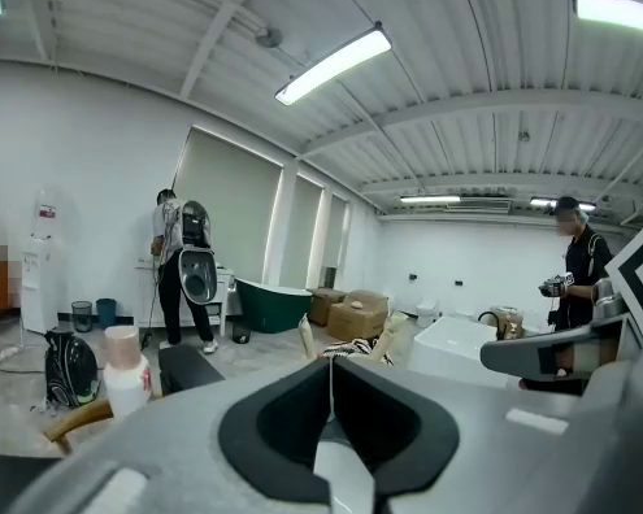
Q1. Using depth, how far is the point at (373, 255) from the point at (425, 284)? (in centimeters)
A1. approximately 158.6 centimeters

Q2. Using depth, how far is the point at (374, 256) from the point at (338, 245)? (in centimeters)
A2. approximately 129.5 centimeters

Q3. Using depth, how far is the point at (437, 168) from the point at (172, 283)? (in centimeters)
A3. approximately 396.5 centimeters

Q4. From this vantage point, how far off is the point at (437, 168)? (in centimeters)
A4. approximately 290.6 centimeters

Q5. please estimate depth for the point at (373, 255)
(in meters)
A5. approximately 5.228 meters

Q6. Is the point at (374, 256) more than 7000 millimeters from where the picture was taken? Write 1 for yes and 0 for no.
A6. 0

